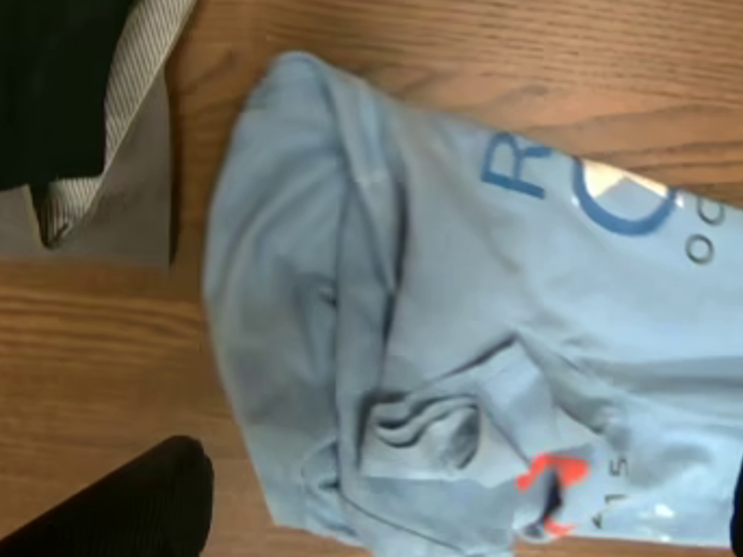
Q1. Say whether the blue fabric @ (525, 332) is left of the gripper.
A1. No

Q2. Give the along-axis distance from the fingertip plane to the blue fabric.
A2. ~8.9 inches

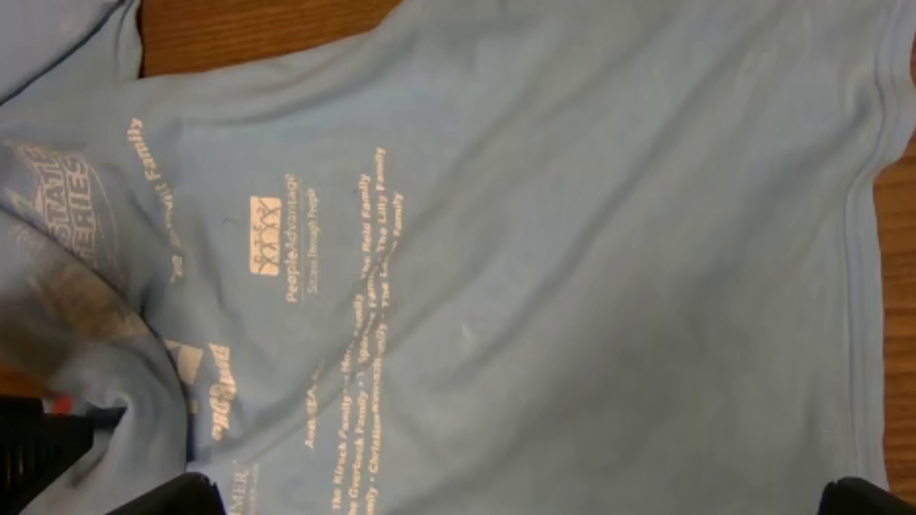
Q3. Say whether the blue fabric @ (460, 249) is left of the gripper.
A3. Yes

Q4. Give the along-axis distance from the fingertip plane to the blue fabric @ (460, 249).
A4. ~8.5 inches

